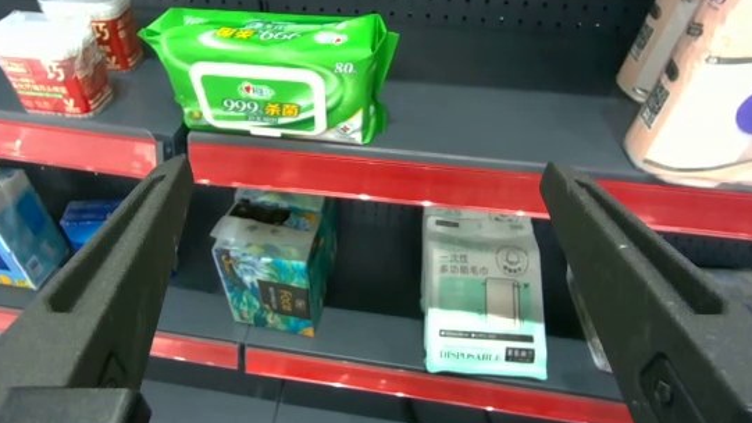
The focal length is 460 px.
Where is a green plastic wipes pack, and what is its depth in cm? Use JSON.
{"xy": [275, 74], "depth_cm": 36.4}
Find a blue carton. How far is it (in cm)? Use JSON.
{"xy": [88, 213], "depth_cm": 69.9}
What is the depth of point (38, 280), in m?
0.715
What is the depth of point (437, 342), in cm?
65.0
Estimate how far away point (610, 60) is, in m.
0.550
